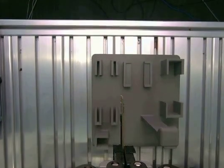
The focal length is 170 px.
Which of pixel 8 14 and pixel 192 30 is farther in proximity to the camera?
pixel 8 14

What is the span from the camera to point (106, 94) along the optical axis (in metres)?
0.39

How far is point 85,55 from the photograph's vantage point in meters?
0.39

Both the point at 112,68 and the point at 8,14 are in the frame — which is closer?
the point at 112,68

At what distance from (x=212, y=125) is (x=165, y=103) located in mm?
153

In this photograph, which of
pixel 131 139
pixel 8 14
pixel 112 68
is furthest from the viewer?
pixel 8 14

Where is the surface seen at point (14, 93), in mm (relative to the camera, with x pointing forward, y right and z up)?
(387, -229, -23)

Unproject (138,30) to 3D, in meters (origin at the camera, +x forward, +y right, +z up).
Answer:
(0.396, 0.063, 0.126)

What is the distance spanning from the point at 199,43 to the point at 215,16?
1.10 meters

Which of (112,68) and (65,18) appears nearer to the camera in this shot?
(112,68)

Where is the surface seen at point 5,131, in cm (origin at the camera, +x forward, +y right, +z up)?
(38.8, -25.3, -11.2)

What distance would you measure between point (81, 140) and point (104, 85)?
0.468ft

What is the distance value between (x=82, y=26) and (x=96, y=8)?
0.92 m

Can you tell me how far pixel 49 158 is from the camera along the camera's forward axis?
39.2 centimetres

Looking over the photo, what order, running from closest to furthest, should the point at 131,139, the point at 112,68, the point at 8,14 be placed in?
the point at 112,68 → the point at 131,139 → the point at 8,14

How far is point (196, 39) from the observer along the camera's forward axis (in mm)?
400

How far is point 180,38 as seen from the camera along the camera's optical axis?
1.308ft

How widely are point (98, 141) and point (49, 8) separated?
1149 mm

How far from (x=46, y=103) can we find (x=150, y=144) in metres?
0.27

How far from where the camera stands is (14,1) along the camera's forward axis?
1195mm

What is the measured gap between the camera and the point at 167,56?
391mm

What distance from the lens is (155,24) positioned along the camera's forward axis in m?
0.40

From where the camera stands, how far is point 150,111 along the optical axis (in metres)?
0.39
